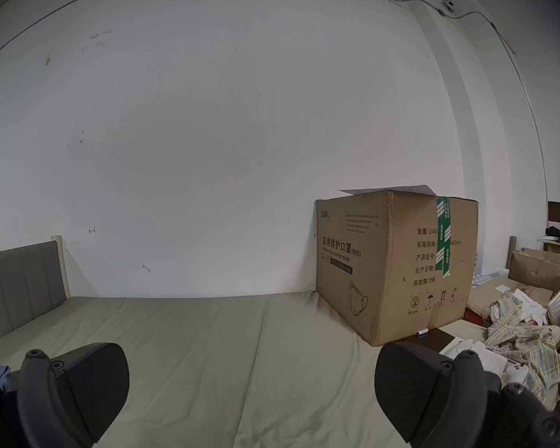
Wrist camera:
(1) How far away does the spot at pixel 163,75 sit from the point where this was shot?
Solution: 983 mm.
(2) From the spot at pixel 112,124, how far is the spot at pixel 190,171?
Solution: 583 mm.
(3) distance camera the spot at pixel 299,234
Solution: 1187 mm.
